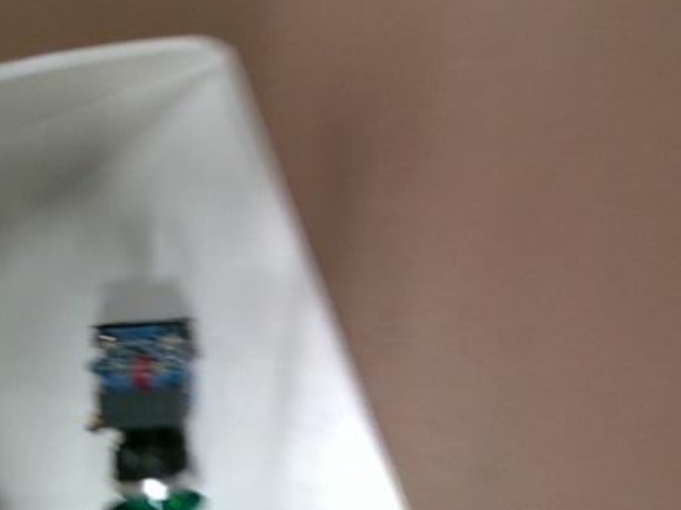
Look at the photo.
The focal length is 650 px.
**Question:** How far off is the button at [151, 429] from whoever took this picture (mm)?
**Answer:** 256 millimetres

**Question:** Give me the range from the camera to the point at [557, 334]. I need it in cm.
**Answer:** 36.2 centimetres

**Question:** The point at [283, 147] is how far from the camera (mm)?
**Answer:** 354 millimetres

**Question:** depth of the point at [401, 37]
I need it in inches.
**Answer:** 14.0 inches

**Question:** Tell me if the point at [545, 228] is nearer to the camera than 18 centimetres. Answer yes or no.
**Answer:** no

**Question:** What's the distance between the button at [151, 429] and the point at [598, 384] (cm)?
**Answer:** 25.0 centimetres

